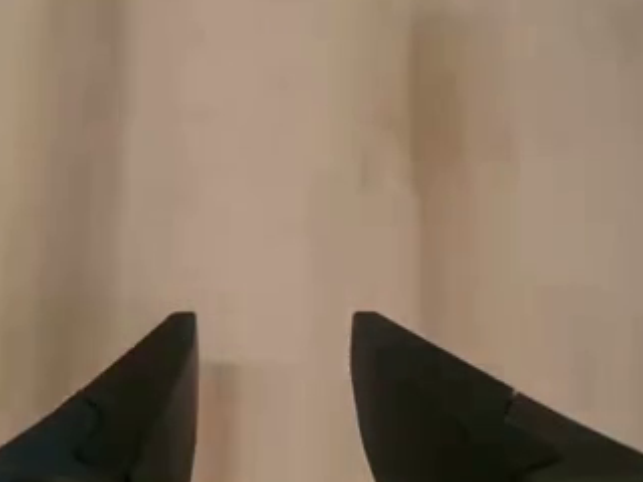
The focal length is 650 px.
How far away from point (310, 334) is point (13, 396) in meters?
0.10

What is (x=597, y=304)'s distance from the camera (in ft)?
0.93

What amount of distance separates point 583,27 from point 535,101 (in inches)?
1.72

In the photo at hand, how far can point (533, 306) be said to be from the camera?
0.889ft

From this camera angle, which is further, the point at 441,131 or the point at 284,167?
the point at 441,131

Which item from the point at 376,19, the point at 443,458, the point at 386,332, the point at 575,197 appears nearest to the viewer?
the point at 443,458

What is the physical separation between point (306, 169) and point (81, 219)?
3.28 inches

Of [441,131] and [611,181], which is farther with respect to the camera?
[611,181]

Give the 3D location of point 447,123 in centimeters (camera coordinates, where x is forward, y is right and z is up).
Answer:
(26.6, 4.8, 4.6)

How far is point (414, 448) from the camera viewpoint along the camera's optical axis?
8.3 cm

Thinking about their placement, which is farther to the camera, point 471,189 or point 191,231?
point 471,189

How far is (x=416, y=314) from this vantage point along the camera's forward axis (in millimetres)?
252

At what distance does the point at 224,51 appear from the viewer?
9.23 inches

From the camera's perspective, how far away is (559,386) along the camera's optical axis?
27.2 centimetres

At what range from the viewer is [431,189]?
0.26m

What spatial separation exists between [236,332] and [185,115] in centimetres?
7.9

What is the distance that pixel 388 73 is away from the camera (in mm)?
258

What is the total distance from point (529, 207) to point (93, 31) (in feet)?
0.59

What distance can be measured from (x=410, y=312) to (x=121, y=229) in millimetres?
111

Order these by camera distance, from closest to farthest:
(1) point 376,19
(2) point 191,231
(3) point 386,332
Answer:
(3) point 386,332 → (2) point 191,231 → (1) point 376,19

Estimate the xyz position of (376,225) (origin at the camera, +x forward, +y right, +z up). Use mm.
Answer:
(250, 19, 6)

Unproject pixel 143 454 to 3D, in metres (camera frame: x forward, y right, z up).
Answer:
(0.062, -0.018, -0.021)

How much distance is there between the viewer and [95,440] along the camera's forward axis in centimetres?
6.1
